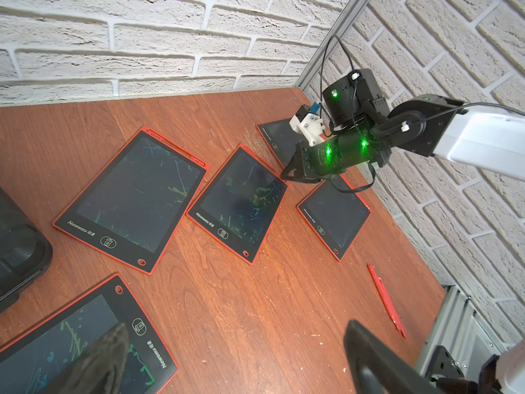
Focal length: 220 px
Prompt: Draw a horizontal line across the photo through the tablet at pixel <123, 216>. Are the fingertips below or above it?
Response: below

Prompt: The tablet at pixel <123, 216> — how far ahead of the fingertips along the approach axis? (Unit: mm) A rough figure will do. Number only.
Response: 227

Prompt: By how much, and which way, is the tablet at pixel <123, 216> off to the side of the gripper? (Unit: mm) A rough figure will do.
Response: left: 174

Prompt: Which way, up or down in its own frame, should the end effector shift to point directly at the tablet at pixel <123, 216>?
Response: down

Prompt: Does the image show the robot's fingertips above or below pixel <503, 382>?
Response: above

